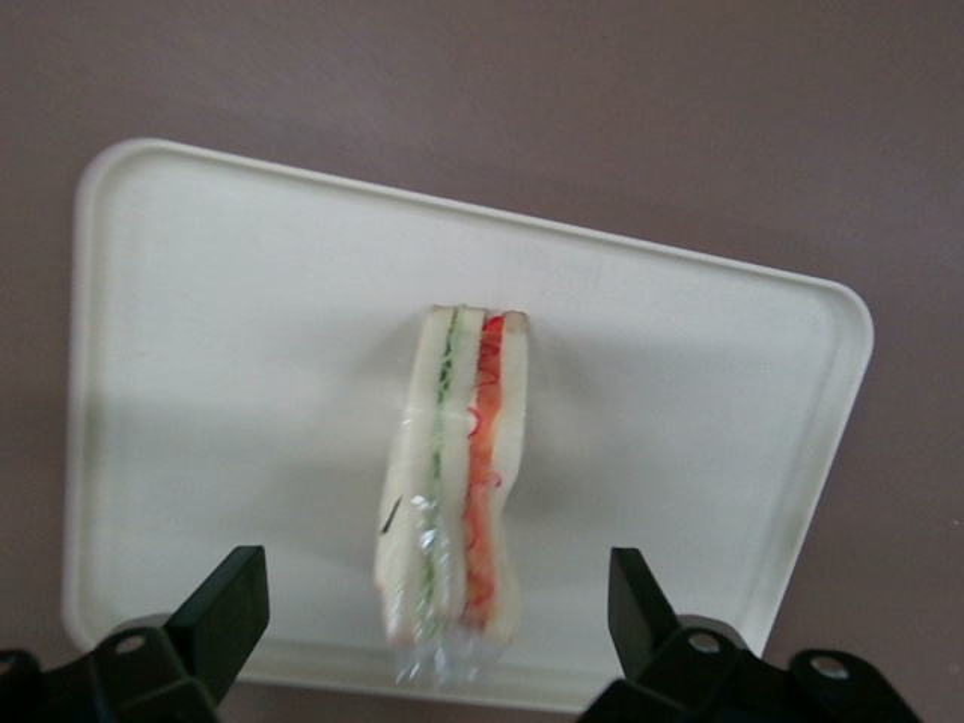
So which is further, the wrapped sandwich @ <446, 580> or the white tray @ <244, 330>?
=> The white tray.
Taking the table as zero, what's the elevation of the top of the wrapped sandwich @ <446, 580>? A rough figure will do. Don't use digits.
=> Ten centimetres.
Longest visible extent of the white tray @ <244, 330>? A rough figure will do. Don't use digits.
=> Thirty-nine centimetres.
